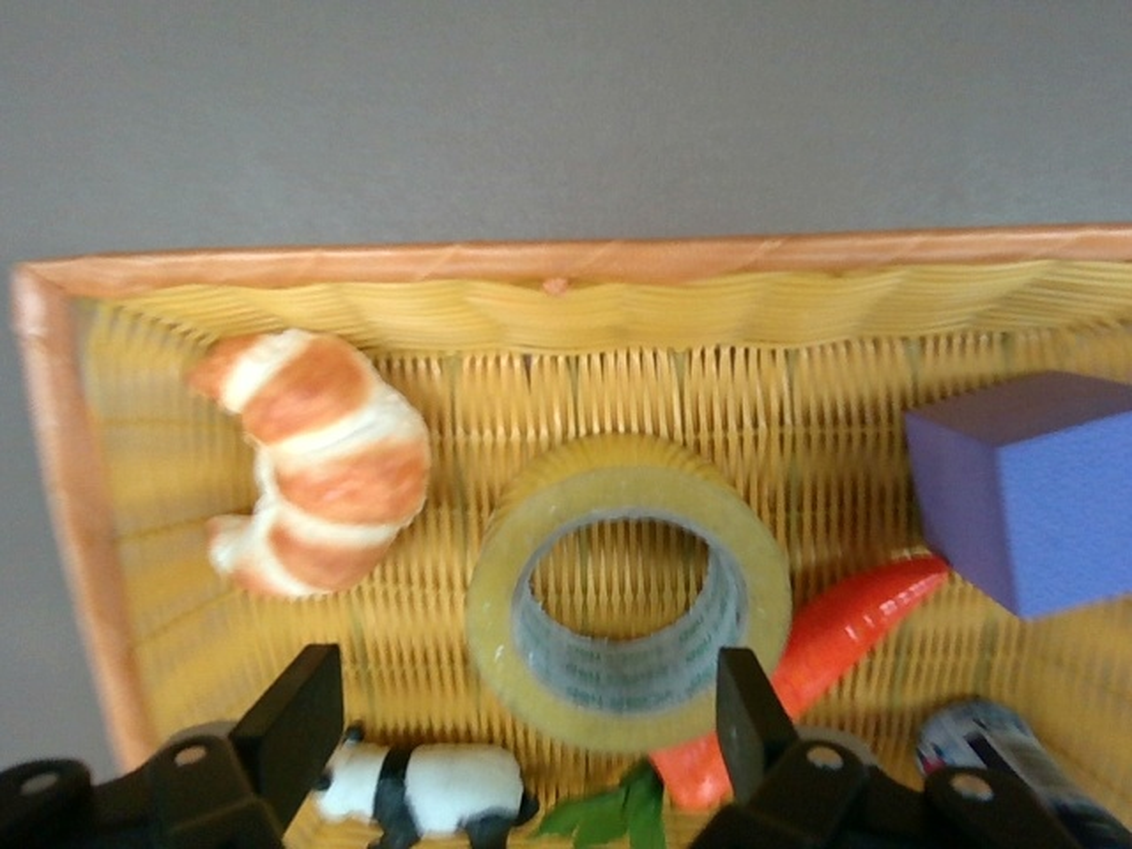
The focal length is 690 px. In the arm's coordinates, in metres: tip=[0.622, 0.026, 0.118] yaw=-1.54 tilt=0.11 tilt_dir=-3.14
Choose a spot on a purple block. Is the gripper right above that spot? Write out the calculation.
Purple block: at (1019, 460)
Where the gripper would land: (541, 575)
Offset right in the image ≈ 0.148 m
Offset up in the image ≈ 0.041 m
Image right, in the arm's axes = (cos(yaw), sin(yaw)) = (cos(-1.54), sin(-1.54)) = (0.031, -1.000)
Image up, in the arm's axes = (-sin(yaw), cos(yaw)) = (1.000, 0.031)
Move = offset right · image right + offset up · image up = 0.148 · (0.031, -1.000) + 0.041 · (1.000, 0.031) = (0.046, -0.147) m
Target = tip + move = (0.622, 0.026) + (0.046, -0.147) = (0.668, -0.121) m
Length of the move = √(0.046² + (-0.147)²) = 0.154 m
Lined up (within 0.02 m)? 0.154 ≥ 0.02, so no
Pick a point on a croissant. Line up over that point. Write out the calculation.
Croissant: at (344, 458)
Where the gripper would land: (541, 575)
Offset right in the image ≈ -0.063 m
Offset up in the image ≈ 0.043 m
Image right, in the arm's axes = (cos(yaw), sin(yaw)) = (cos(-1.54), sin(-1.54)) = (0.031, -1.000)
Image up, in the arm's axes = (-sin(yaw), cos(yaw)) = (1.000, 0.031)
Move = offset right · image right + offset up · image up = -0.063 · (0.031, -1.000) + 0.043 · (1.000, 0.031) = (0.041, 0.064) m
Target = tip + move = (0.622, 0.026) + (0.041, 0.064) = (0.663, 0.090) m
Length of the move = √(0.041² + 0.064²) = 0.076 m
Lined up to begin with (within 0.02 m)? 0.076 ≥ 0.02, so no
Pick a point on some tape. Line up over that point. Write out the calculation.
Tape: at (595, 694)
Where the gripper would land: (541, 575)
Offset right in the image ≈ 0.017 m
Offset up in the image ≈ -0.053 m
Image right, in the arm's axes = (cos(yaw), sin(yaw)) = (cos(-1.54), sin(-1.54)) = (0.031, -1.000)
Image up, in the arm's axes = (-sin(yaw), cos(yaw)) = (1.000, 0.031)
Move = offset right · image right + offset up · image up = 0.017 · (0.031, -1.000) + (-0.053) · (1.000, 0.031) = (-0.052, -0.019) m
Target = tip + move = (0.622, 0.026) + (-0.052, -0.019) = (0.570, 0.007) m
Length of the move = √((-0.052)² + (-0.019)²) = 0.055 m
Lined up to begin with (within 0.02 m)? 0.055 ≥ 0.02, so no
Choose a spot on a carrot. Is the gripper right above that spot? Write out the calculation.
Carrot: at (851, 618)
Where the gripper would land: (541, 575)
Offset right in the image ≈ 0.113 m
Offset up in the image ≈ -0.025 m
Image right, in the arm's axes = (cos(yaw), sin(yaw)) = (cos(-1.54), sin(-1.54)) = (0.031, -1.000)
Image up, in the arm's axes = (-sin(yaw), cos(yaw)) = (1.000, 0.031)
Move = offset right · image right + offset up · image up = 0.113 · (0.031, -1.000) + (-0.025) · (1.000, 0.031) = (-0.021, -0.114) m
Target = tip + move = (0.622, 0.026) + (-0.021, -0.114) = (0.601, -0.088) m
Length of the move = √((-0.021)² + (-0.114)²) = 0.116 m
Lined up (within 0.02 m)? 0.116 ≥ 0.02, so no
